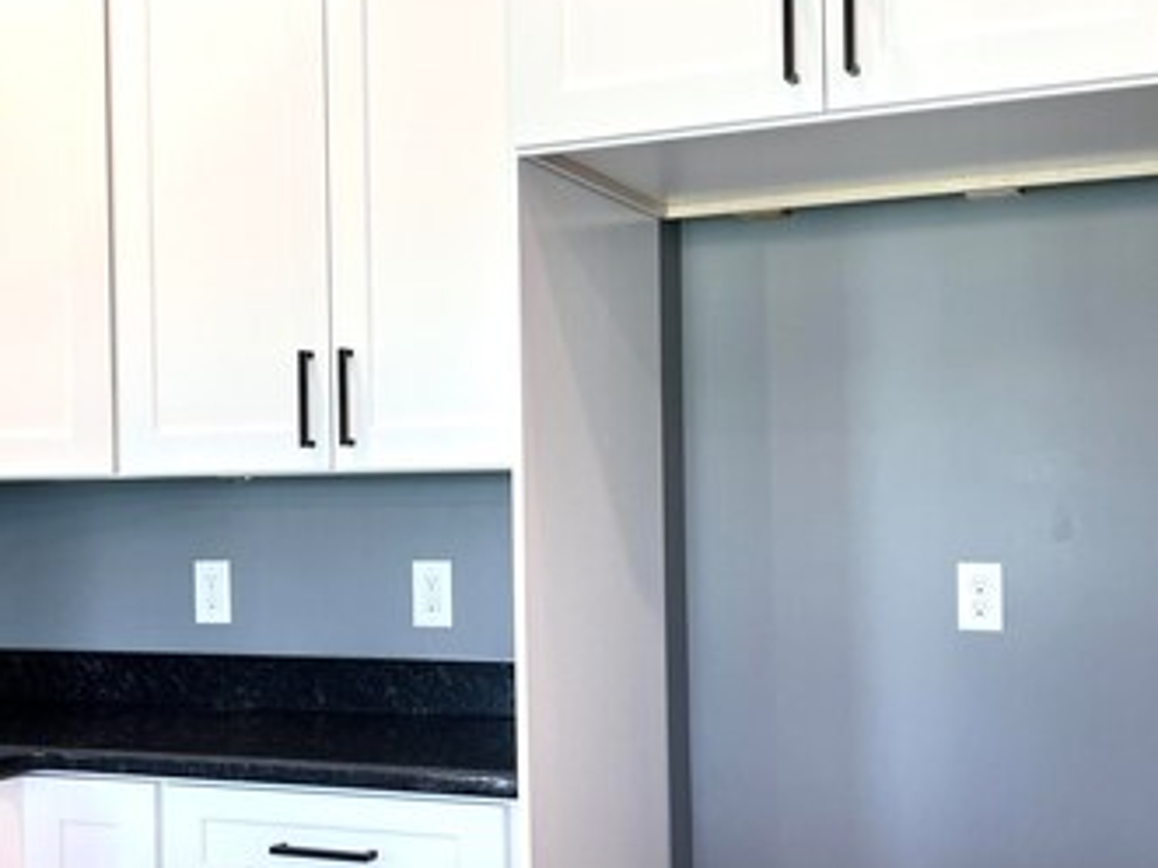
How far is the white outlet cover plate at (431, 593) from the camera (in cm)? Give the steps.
Edges: (432, 559), (431, 628)
Real size ≈ 12.9 cm
Size in the image = √((432 − 431)² + (628 − 559)²) = 69 px
Focal length ≈ 1610 px
Depth = focal length × real size ÷ size in the image = 1610 × 12.9 ÷ 69 = 301.0 cm
